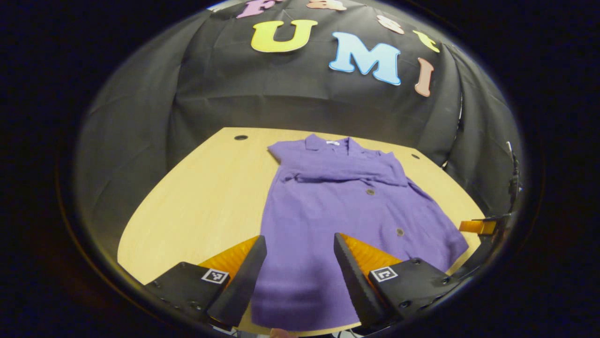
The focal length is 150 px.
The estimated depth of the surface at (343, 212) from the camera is 11.0 inches.
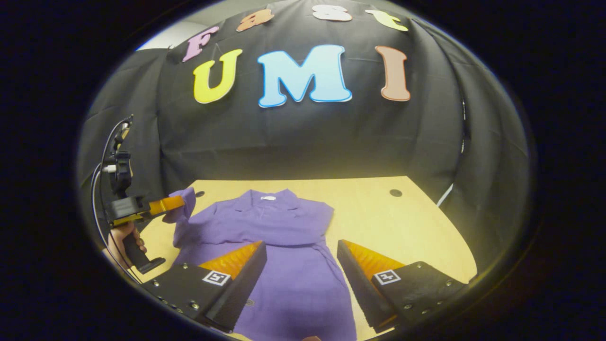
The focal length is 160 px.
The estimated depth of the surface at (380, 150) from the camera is 23.4 inches.
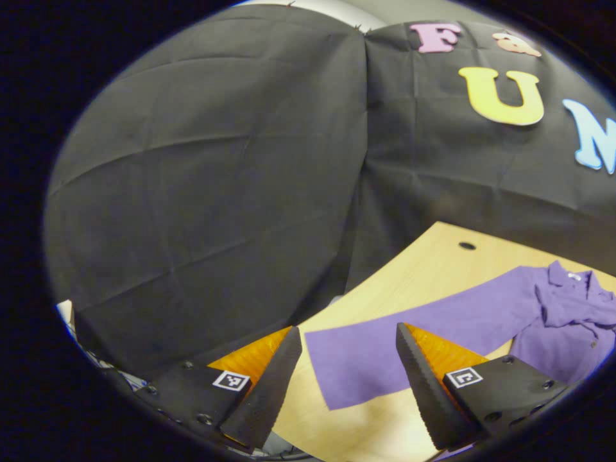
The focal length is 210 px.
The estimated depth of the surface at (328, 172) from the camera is 35.0 inches.
